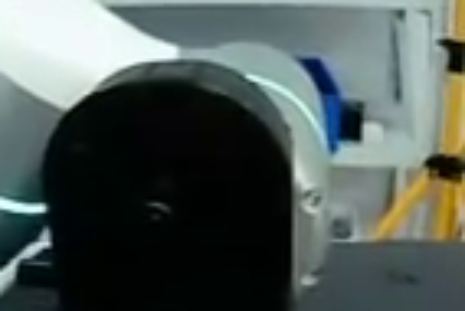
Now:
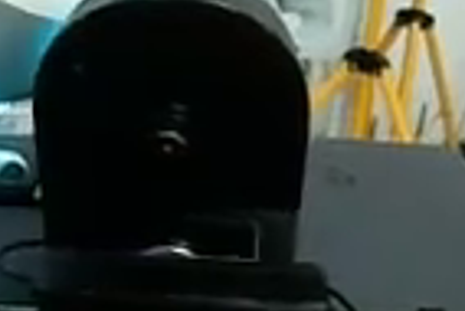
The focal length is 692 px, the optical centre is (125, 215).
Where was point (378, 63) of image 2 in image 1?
[459, 169]
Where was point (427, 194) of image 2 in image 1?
out of view
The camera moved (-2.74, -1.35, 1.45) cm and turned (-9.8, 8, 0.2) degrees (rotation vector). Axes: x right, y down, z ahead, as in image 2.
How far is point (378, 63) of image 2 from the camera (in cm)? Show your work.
In image 1: (459, 169)
Lens distortion: too large to triangulate
Estimated depth ≈ 158.1 cm
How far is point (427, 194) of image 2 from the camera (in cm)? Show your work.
In image 1: out of view, so can't triangulate
Estimated depth ≈ 58.7 cm
